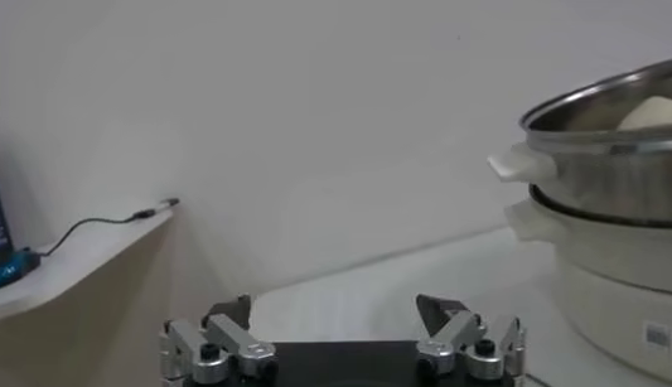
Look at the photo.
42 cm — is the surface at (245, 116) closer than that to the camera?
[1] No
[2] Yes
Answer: 1
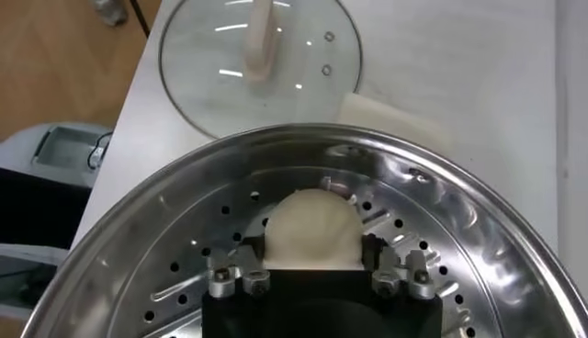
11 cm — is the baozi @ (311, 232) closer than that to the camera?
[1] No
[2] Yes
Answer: 1
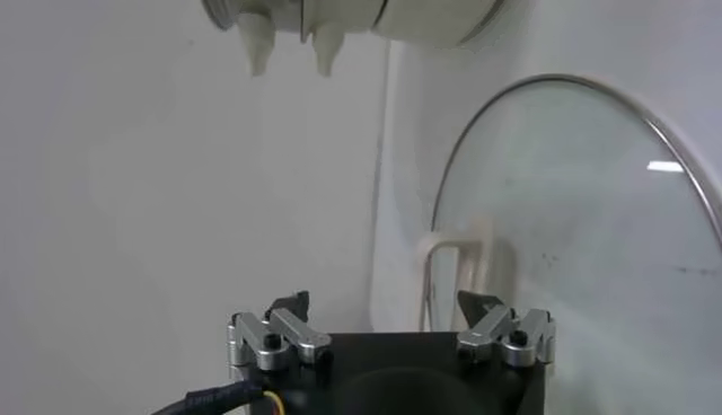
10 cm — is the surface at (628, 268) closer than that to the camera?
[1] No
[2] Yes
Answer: 1
